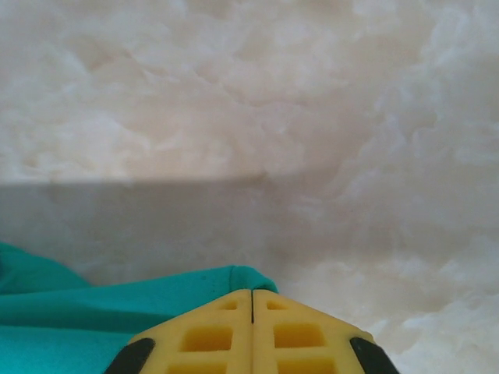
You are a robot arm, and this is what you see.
From where this photo was taken, how far away is the t-shirt seen at (94, 312)?
Roughly 6.1 inches
If I'm looking through this camera, how far away is the spot at (181, 194)?
Roughly 7.4 inches
What is the depth value of the spot at (110, 301)?
Roughly 6.2 inches
